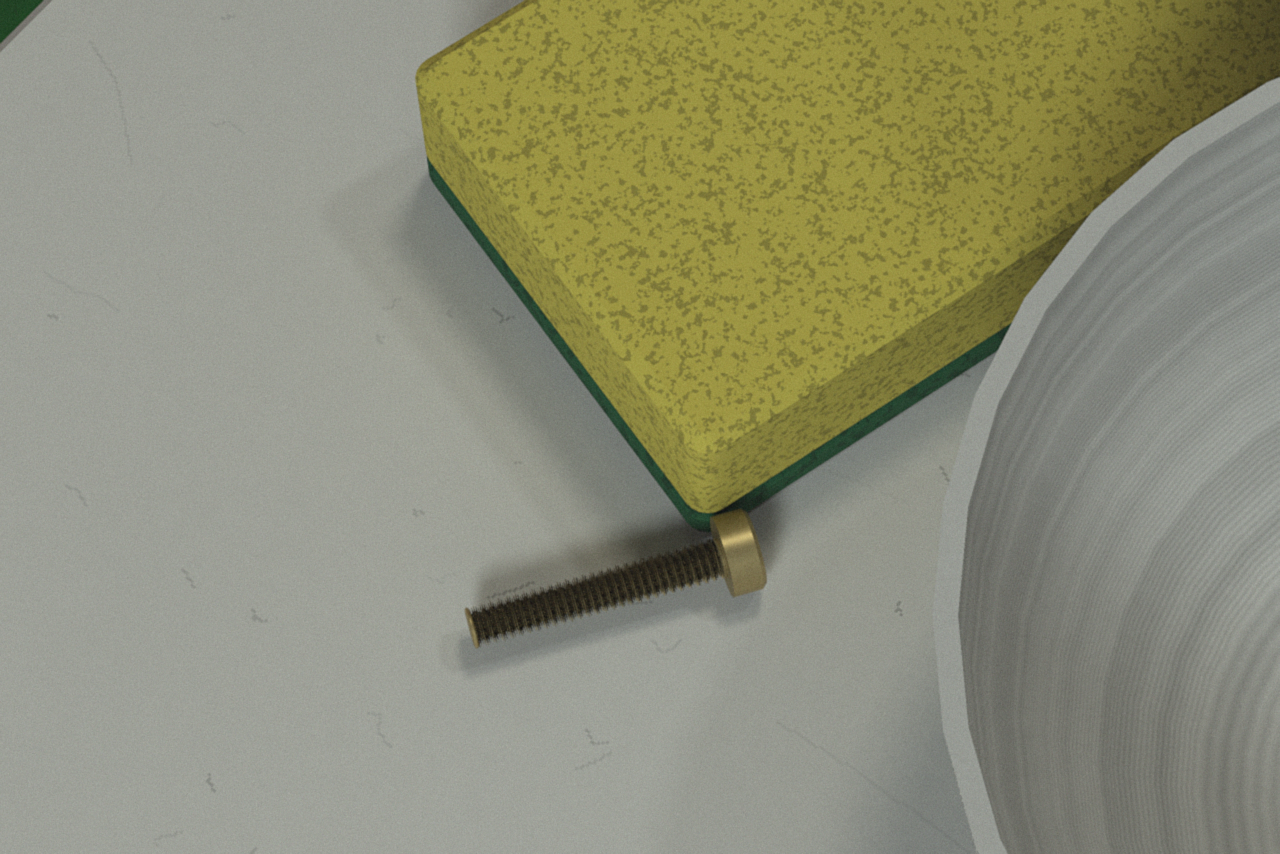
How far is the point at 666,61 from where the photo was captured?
1.850 feet

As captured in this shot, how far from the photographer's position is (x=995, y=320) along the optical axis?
0.567 metres

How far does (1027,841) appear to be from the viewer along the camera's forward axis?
0.509m

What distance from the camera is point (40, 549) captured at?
57.0 cm

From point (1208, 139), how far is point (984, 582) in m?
0.062

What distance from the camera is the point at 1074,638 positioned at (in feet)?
1.750

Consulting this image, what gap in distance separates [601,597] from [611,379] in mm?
30

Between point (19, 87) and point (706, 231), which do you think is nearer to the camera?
point (706, 231)

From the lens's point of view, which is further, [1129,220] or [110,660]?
[110,660]

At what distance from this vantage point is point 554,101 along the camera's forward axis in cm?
56.2

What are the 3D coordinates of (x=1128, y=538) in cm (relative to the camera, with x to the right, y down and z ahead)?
(6.4, 1.5, 54.1)

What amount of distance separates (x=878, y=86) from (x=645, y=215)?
37mm

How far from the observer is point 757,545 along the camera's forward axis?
1.826 feet

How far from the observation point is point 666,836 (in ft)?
1.810

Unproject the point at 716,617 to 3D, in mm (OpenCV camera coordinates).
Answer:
(10, 26, 564)

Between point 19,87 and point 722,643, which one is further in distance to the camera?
point 19,87

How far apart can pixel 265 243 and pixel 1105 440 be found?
12.9cm

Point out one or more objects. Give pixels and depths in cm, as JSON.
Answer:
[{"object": "bolt", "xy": [637, 580], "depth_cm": 55.9}]
